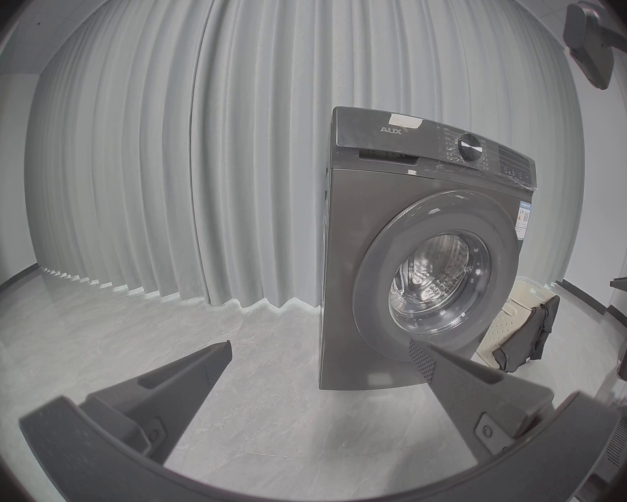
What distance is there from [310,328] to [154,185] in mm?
1153

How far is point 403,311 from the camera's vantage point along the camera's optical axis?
51.1 centimetres

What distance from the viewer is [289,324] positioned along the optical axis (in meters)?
0.942

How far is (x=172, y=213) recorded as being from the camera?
2.829ft

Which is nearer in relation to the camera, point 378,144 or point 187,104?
point 378,144

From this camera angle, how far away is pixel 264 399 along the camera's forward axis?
548mm

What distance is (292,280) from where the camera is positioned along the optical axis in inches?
41.02

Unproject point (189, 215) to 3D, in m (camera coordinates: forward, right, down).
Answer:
(0.860, -0.647, -0.184)

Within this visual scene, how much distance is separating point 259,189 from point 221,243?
1.198 feet

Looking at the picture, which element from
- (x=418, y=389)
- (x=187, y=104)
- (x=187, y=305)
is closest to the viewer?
(x=418, y=389)

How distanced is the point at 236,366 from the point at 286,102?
1186mm

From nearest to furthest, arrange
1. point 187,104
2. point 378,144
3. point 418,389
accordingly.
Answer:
point 378,144 < point 418,389 < point 187,104

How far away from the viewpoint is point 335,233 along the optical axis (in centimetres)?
38.6

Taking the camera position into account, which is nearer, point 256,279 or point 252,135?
point 252,135

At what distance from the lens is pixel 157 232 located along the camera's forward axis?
0.912 metres

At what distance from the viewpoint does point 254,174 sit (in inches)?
33.23

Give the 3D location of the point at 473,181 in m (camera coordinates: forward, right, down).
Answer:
(0.322, 0.356, -0.154)

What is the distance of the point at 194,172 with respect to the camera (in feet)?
2.517

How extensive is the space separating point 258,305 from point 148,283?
0.805m

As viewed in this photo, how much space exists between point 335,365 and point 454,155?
635 mm

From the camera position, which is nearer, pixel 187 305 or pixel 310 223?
pixel 310 223

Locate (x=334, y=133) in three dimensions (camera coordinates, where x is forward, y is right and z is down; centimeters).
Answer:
(31.7, 3.9, -22.1)

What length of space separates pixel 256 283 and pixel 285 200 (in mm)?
501
